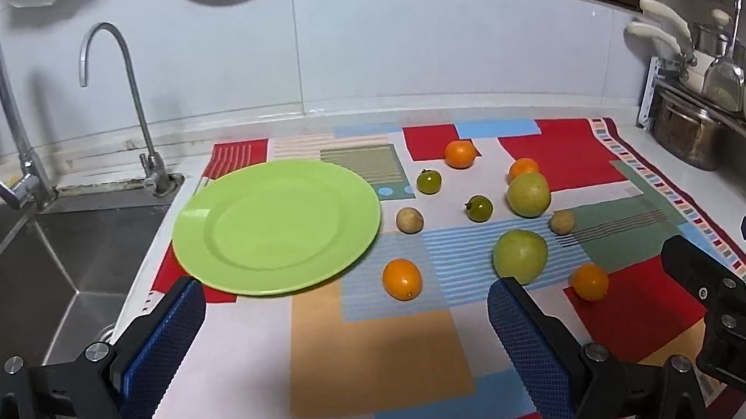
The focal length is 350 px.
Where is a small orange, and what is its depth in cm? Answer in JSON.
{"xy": [402, 279], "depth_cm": 26.7}
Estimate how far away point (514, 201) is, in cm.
34.9
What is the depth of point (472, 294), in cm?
27.3
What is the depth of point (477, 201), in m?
0.350
